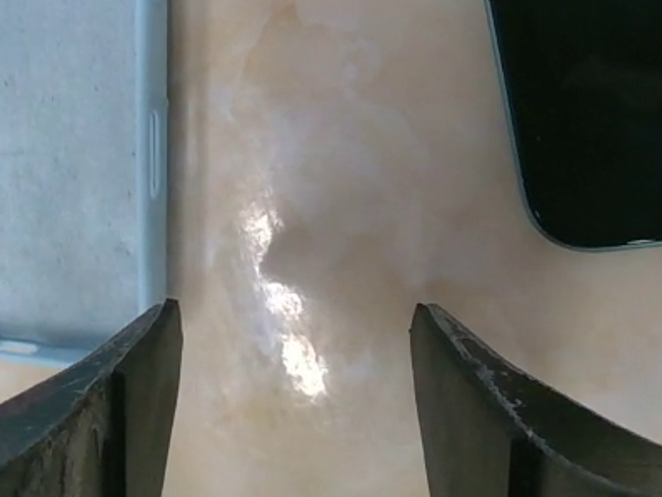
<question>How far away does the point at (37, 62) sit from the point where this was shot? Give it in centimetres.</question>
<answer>17.3 cm.</answer>
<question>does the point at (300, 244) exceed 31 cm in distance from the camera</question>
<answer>No.</answer>
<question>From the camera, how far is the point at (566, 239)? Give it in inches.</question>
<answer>5.3 in.</answer>
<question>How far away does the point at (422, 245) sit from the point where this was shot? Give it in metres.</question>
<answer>0.151 m.</answer>
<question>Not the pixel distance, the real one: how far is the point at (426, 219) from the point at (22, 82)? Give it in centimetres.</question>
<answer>10.6 cm.</answer>
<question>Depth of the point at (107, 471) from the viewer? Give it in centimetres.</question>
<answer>9.3 cm.</answer>
